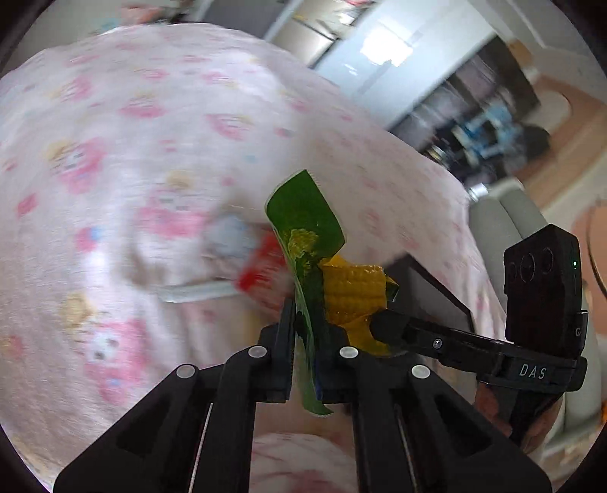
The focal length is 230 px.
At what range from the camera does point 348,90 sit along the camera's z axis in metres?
1.494

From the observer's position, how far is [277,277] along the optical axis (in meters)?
0.272

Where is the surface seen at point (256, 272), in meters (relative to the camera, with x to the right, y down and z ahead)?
(-0.051, 0.025, 0.257)

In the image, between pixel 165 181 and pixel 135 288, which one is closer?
pixel 135 288

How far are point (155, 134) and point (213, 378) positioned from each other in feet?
1.061

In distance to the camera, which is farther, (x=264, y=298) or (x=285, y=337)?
(x=264, y=298)

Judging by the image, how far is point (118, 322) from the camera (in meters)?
0.145

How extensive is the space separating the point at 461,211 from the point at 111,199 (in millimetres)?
1207

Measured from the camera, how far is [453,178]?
1030 millimetres

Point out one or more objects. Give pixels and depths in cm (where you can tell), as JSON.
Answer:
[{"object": "black box", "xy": [428, 296], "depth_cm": 35.3}, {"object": "white comb", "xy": [197, 292], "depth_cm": 20.9}, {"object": "grey sofa", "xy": [508, 228]}, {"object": "pink cartoon blanket", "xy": [113, 152], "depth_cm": 19.6}]

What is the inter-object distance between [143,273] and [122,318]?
48 mm

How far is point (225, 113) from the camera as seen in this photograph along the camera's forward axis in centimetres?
35.5

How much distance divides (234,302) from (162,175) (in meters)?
0.173

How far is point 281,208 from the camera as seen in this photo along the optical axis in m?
0.134

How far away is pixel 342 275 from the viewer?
0.419 ft

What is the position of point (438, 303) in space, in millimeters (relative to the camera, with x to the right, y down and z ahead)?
(246, 98, 361)

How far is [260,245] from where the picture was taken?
0.277 meters

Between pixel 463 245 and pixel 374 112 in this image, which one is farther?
pixel 374 112
